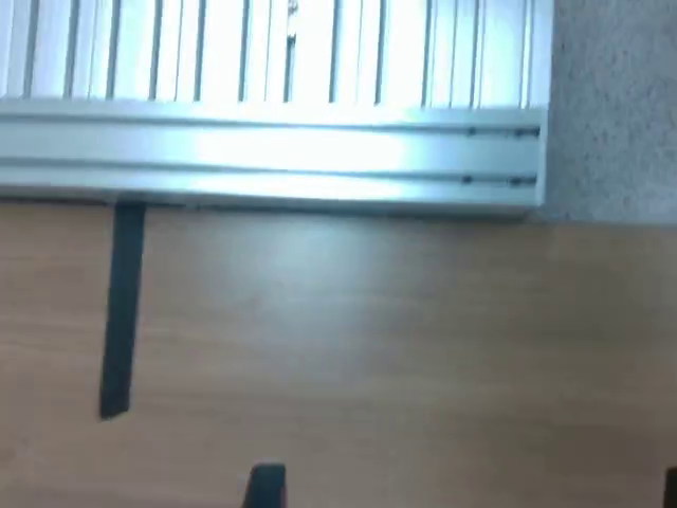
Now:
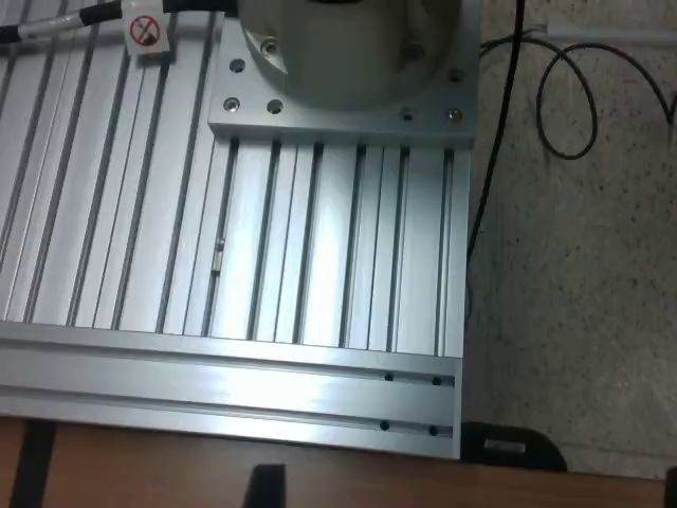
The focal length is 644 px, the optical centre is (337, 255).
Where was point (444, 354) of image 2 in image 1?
[529, 103]
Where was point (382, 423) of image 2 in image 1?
[464, 178]
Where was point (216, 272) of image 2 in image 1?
[291, 38]
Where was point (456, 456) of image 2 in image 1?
[539, 203]
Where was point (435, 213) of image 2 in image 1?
out of view
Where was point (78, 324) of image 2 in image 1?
[159, 96]
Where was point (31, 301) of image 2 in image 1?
[111, 74]
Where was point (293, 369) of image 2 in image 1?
[376, 130]
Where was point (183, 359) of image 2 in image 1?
[267, 124]
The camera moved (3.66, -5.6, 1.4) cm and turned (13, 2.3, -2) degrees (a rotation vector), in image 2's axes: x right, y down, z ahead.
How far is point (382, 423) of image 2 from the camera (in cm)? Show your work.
Same point in image 1: (464, 178)
Lens distortion: small
Corrected for the turn = (464, 178) rotated by (-13, -2.3, 2) degrees = (437, 329)
Shift in y = 329 − 423 = -94 px
Pixels from centre = 329 − 255 = 74 px
Depth = (focal length × move down − pixels from centre × move ahead) ÷ shift = (644 × (-5.6) − 74 × 1.4) ÷ (-94) = (-3606.4 − 103.6) ÷ (-94) = -3710 ÷ (-94) = 39.5 cm
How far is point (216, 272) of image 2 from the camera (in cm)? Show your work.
Same point in image 1: (291, 38)
Lens distortion: small
Corrected for the turn = (291, 38) rotated by (-13, -2.3, 2) degrees = (272, 189)
Shift in y = 189 − 272 = -83 px
Pixels from centre = 189 − 255 = -66 px
Depth = (focal length × move down − pixels from centre × move ahead) ÷ shift = (644 × (-5.6) − (-66) × 1.4) ÷ (-83) = (-3606.4 − (-92.4)) ÷ (-83) = -3514 ÷ (-83) = 42.3 cm
